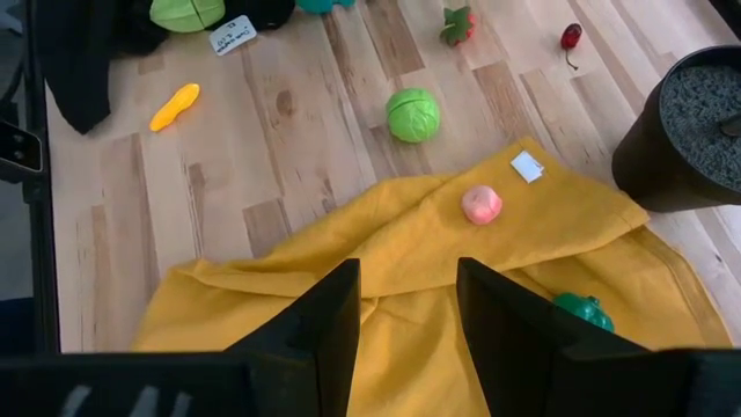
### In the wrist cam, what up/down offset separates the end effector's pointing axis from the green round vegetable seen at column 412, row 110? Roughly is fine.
Moving 0.02 meters up aligns it.

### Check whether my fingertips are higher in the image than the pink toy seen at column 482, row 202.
No.

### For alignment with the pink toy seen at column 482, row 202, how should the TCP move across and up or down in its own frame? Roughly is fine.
The sideways and vertical offset from the gripper's axis to the pink toy seen at column 482, row 202 is 0.08 meters right and 0.05 meters down.

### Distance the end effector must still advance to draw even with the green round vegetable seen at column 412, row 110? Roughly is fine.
0.25 meters forward.

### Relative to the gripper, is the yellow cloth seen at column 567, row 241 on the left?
no

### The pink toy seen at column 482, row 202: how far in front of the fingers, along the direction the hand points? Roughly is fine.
0.20 meters from the fingertips.

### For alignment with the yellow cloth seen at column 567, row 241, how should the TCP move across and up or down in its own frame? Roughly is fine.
Aligning the claw with the yellow cloth seen at column 567, row 241 in gripper coordinates takes 0.14 meters right and 0.08 meters down.

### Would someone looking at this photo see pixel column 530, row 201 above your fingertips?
Yes.

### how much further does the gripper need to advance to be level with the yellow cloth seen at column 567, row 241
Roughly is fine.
That'd be 0.18 meters.

